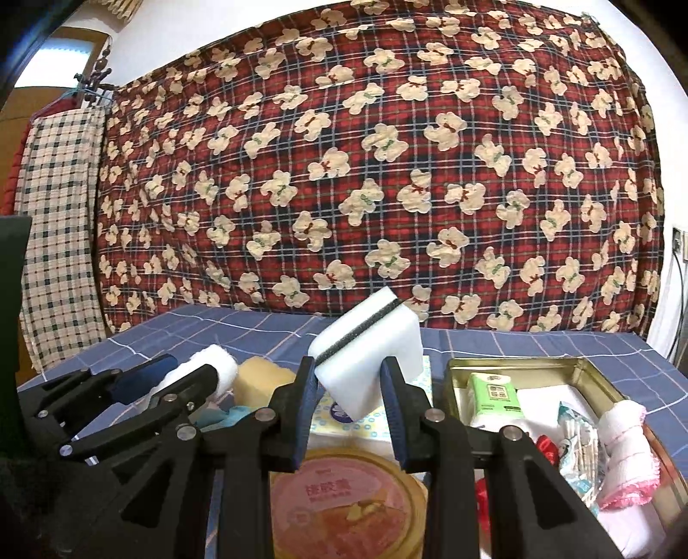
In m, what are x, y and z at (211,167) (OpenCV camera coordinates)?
(-0.293, -0.277, 0.467)

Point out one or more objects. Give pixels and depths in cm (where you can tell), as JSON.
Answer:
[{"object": "open tin", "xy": [594, 379]}, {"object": "white sponge", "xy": [370, 348], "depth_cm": 11.3}]

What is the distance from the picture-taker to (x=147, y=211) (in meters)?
0.564

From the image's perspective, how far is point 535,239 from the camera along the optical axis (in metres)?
0.396

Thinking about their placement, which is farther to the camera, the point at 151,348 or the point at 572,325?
the point at 572,325

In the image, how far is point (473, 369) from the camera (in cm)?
25.2

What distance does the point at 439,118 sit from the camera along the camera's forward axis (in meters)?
0.356

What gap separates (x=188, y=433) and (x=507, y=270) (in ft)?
1.674

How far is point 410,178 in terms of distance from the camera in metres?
0.404

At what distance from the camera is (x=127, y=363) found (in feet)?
0.984

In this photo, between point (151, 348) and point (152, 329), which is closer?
point (151, 348)

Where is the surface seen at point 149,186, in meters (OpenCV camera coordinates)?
(-0.520, -0.289, 0.505)

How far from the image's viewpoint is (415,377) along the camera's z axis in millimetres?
136

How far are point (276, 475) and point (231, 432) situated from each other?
8.5 centimetres

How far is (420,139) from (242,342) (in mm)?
450

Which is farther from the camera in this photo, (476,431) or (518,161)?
(518,161)

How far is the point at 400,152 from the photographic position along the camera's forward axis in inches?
15.35

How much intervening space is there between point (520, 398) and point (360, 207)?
375mm
